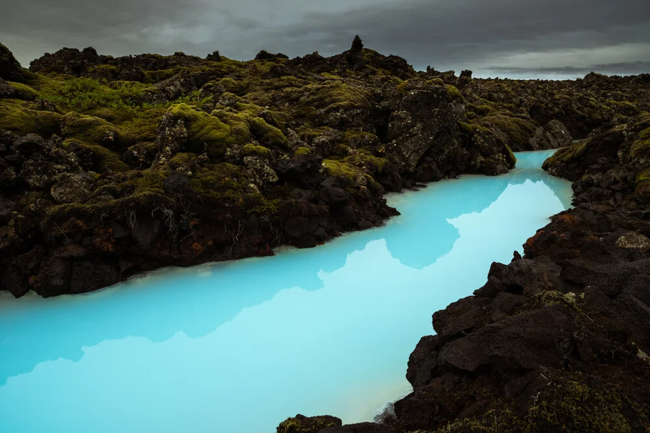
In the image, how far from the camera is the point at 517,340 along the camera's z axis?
6.32 metres

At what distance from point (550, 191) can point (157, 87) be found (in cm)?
3817

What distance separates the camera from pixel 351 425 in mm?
5617

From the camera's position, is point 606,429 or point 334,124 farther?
point 334,124

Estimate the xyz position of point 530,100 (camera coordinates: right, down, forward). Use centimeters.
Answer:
(3758, -2126, 6712)

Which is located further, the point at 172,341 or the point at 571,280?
the point at 172,341

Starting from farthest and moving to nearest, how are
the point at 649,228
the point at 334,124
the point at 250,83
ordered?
the point at 250,83 → the point at 334,124 → the point at 649,228

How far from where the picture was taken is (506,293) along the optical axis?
848 cm

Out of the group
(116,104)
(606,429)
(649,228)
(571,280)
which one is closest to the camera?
(606,429)

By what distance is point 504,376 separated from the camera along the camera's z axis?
608 cm

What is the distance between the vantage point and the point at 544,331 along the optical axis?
20.5ft

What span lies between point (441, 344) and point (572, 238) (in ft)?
18.9

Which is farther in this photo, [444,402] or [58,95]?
[58,95]

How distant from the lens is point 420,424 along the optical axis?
618 cm

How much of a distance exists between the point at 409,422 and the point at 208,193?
1450 centimetres

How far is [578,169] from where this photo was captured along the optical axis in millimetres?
34188

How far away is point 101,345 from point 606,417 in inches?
514

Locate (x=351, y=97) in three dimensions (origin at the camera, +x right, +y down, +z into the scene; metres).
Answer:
(2.73, -12.40, 38.09)

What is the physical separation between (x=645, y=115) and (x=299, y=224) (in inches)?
1214

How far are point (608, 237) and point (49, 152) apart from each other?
2240 centimetres

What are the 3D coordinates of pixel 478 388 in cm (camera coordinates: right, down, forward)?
(260, 293, 625)

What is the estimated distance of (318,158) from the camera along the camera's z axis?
22.3m

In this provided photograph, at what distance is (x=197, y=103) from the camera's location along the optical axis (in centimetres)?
2856
